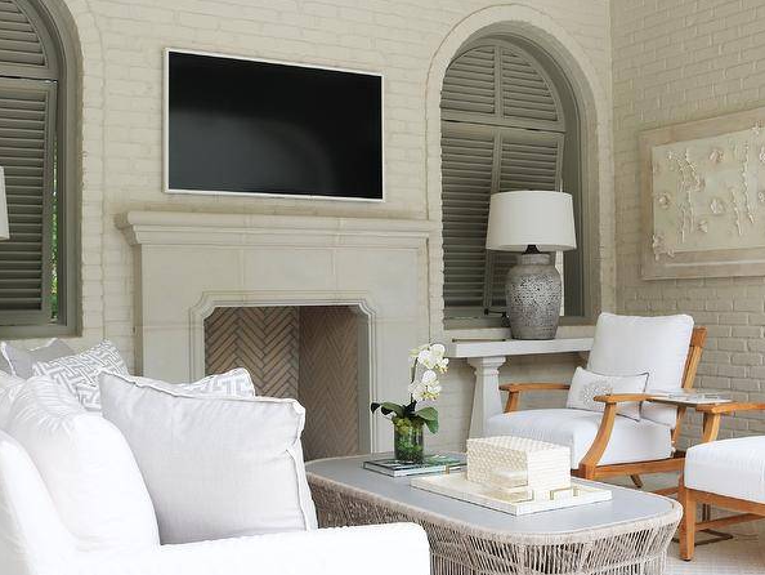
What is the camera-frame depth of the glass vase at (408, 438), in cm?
366.2
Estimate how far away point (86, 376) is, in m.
3.159
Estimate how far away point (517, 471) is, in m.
3.084
